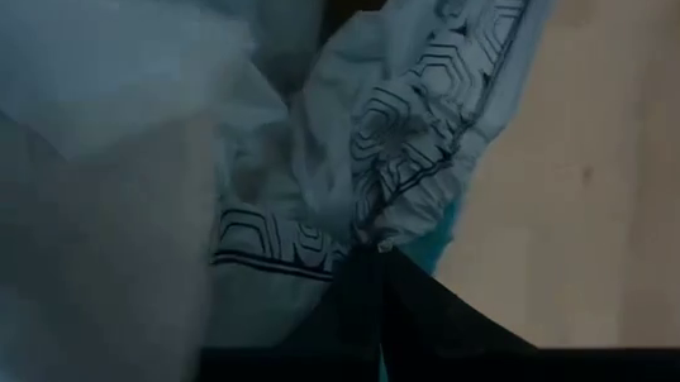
From the viewpoint of this photo, the point at column 640, row 195 is 36.3 centimetres away.
The camera is separated from the point at column 678, row 242 by 36.3 centimetres.
The point at column 591, row 154 lies at a distance from the point at column 648, row 338 of about 17.8 centimetres.
By my estimate, the point at column 602, row 137 is 36.3 centimetres from the camera.
The point at column 589, row 43 lies at roughly 36.0 centimetres from the camera.
In this image, the depth of the point at column 629, row 232 is roughly 36.6 centimetres.
In this image, the depth of the point at column 648, row 338 is roughly 36.9 centimetres.
From where the picture was taken, the point at column 591, row 154 is about 36.5 centimetres away.
